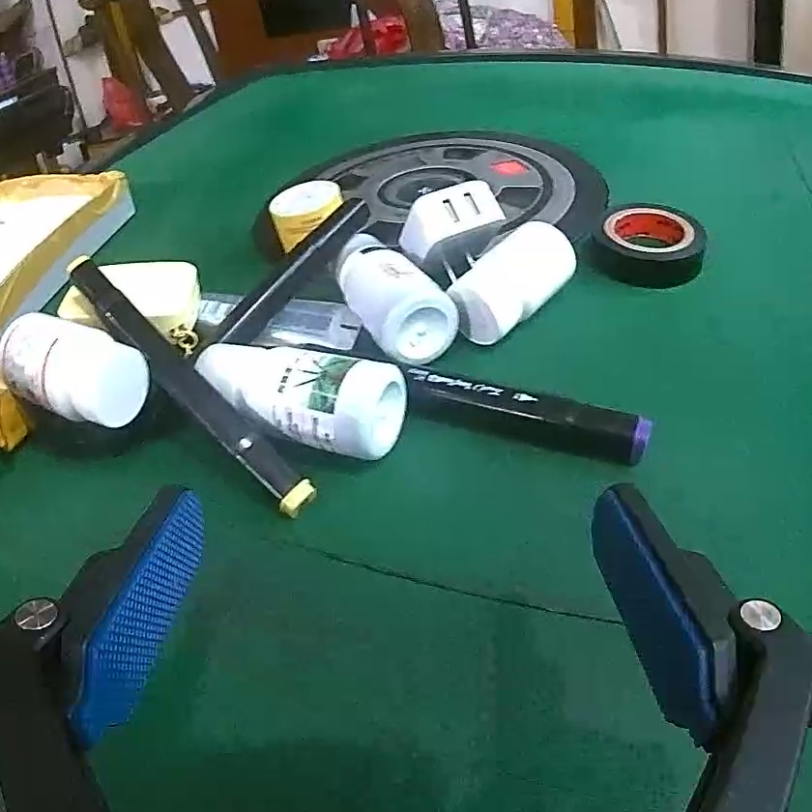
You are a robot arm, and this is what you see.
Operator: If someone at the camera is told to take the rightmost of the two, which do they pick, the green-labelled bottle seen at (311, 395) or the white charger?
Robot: the white charger
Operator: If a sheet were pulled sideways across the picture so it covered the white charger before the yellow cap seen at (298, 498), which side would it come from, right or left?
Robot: right
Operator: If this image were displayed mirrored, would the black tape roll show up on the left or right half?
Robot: left
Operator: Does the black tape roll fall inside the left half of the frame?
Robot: no
